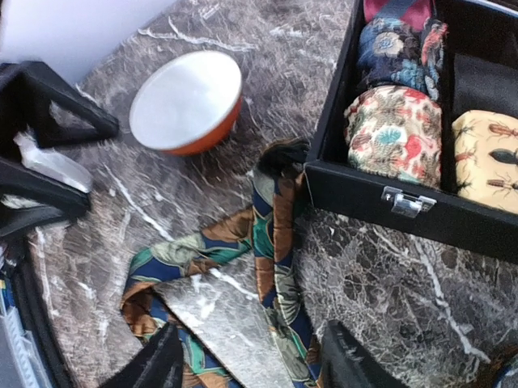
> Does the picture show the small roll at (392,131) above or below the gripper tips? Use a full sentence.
The small roll at (392,131) appears above the gripper tips in the picture.
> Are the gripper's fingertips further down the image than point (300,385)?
No.
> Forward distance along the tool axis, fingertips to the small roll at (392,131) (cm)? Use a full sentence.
Looking down the gripper's axis, the fingertips are behind the small roll at (392,131) by 9.3 cm.
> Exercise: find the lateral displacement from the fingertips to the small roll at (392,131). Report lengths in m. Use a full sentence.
The arm's lateral step to align the jaws with the small roll at (392,131) is 0.086 m to the right.
